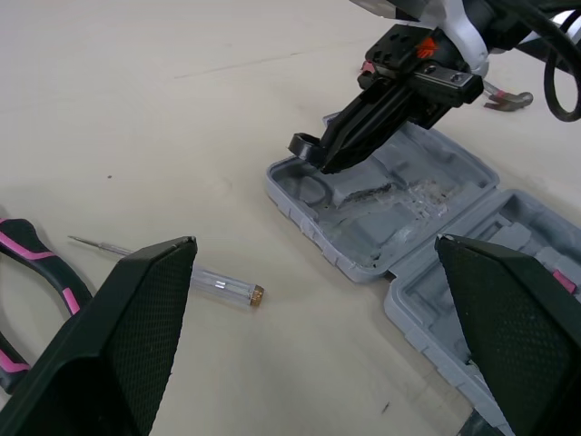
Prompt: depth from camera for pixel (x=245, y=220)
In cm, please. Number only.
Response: 27.2

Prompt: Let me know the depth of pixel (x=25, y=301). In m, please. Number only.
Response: 0.204

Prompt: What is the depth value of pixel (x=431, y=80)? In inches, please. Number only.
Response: 7.9

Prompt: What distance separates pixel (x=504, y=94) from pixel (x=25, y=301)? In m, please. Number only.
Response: 0.574

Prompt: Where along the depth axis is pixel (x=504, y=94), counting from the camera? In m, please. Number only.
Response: 0.489

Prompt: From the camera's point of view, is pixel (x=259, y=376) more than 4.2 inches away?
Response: Yes.

